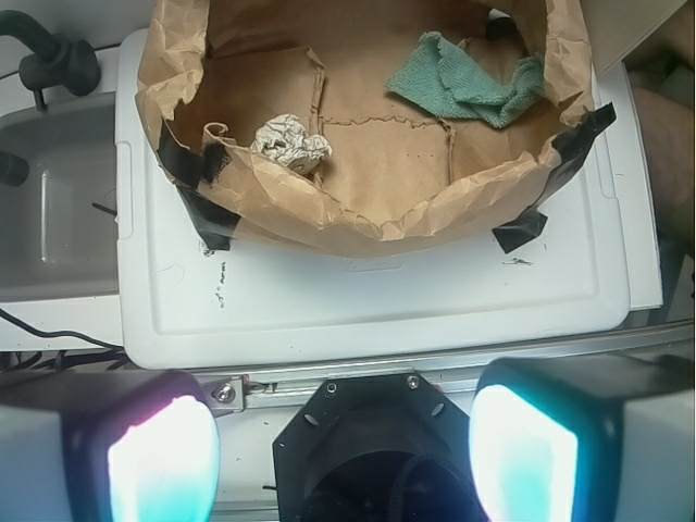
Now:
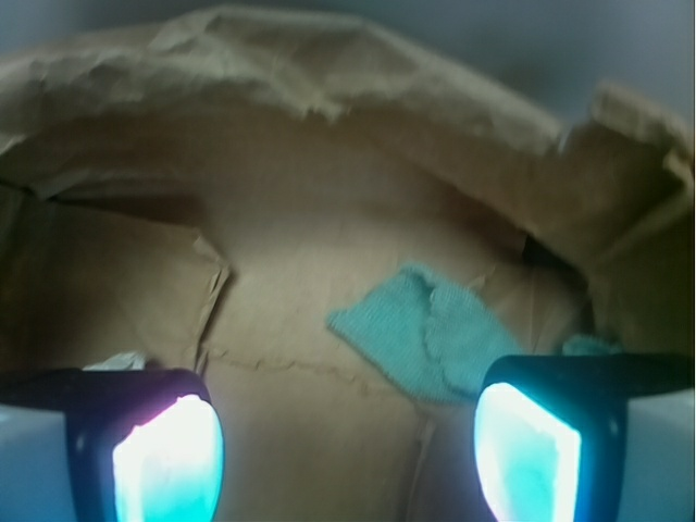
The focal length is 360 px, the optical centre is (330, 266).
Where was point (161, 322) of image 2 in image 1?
[292, 109]
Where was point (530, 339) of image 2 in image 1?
[498, 77]
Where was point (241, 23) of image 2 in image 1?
out of view
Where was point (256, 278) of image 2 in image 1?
[339, 77]
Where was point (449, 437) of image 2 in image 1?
[465, 140]
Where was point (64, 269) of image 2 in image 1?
[226, 94]
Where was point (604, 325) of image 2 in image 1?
[530, 46]
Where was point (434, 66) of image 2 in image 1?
out of view
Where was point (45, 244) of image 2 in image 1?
[211, 82]
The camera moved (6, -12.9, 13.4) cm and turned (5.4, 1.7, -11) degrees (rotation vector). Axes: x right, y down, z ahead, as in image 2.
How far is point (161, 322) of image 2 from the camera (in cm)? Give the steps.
Same point in image 1: (292, 109)
Lens distortion: small
Without the rotation = (292, 109) rotated by (-5.4, -1.7, 11) degrees = (309, 142)
Parallax in y = 142 - 322 = -180 px
Pixels from centre = 142 - 266 = -124 px
Depth = (focal length * move down - pixels from centre * move ahead) / parallax = (360 * (-12.9) - (-124) * 13.4) / (-180) = (-4644 - (-1661.6)) / (-180) = -2982.4 / (-180) = 16.6 cm
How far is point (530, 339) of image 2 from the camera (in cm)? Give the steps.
Same point in image 1: (498, 77)
Lens distortion: too large to triangulate
Depth ~ 15.8 cm
